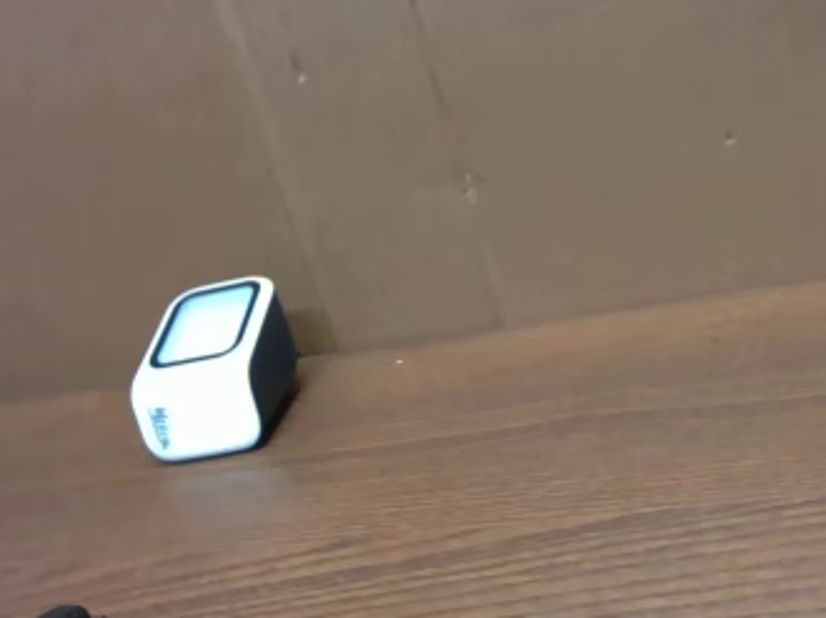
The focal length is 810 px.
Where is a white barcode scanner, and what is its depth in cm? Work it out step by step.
Location: (216, 379)
Edge pixels: (132, 391), (294, 350)
Span in pixels = √((294 − 132)² + (391 − 350)²) = 167 px
Real span ≈ 11.9 cm
Distance from the camera = focal length × real span ÷ span in pixels = 810 × 11.9 ÷ 167 = 57.7 cm
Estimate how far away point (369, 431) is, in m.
0.555
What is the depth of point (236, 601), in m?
0.419
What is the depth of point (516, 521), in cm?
42.6
